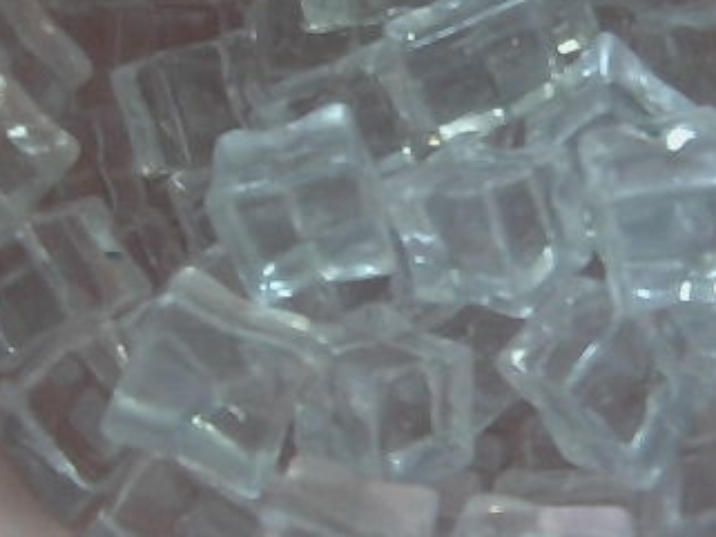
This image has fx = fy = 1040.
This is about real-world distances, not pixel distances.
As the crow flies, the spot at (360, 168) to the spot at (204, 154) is 0.03 m.
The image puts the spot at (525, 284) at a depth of 0.17 m.
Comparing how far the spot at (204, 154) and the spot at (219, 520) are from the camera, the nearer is the spot at (219, 520).
